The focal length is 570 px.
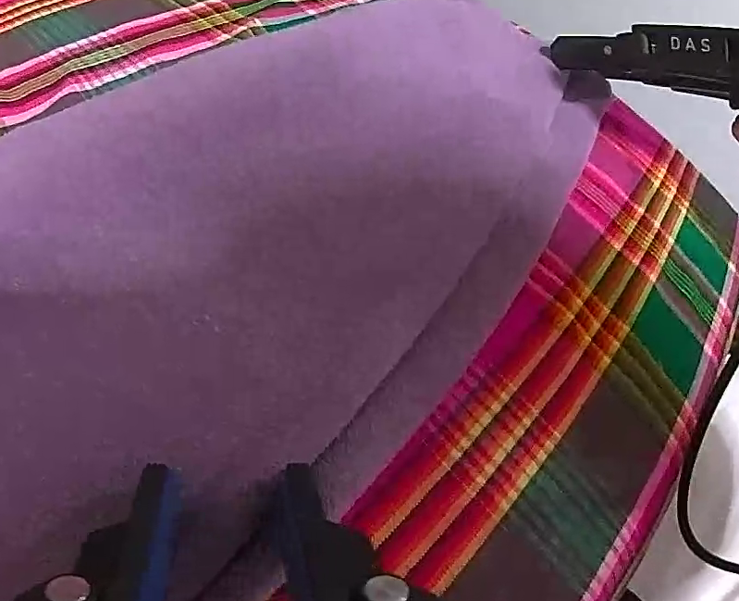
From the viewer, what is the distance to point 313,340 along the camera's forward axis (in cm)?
15.1

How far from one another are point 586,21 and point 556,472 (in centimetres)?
112.8

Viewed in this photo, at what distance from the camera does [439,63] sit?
0.804 feet

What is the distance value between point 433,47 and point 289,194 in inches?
5.28

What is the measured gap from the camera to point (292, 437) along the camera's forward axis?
136 millimetres

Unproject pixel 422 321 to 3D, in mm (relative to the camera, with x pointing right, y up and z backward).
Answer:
(16, -6, -170)

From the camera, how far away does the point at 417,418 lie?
0.510 feet

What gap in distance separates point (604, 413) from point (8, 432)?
0.179m

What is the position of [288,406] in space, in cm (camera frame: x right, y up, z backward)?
(-2.0, -2.6, -13.9)

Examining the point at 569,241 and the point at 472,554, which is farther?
the point at 569,241

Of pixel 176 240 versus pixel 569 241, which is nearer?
pixel 176 240

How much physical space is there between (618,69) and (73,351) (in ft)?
0.946

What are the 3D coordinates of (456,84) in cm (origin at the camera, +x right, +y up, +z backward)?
(4.2, 9.4, -23.9)

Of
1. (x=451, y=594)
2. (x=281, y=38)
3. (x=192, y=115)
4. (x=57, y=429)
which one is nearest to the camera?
(x=57, y=429)

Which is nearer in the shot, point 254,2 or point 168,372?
point 168,372

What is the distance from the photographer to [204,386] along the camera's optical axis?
0.434 feet

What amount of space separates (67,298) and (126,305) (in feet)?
0.050

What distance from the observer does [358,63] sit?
220mm

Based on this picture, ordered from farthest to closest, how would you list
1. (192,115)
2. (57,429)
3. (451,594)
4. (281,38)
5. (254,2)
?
(254,2) → (281,38) → (192,115) → (451,594) → (57,429)

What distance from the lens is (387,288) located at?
169 millimetres

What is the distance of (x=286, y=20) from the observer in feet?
0.864

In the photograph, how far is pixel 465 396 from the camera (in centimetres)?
16.8

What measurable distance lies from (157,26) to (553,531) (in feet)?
0.858
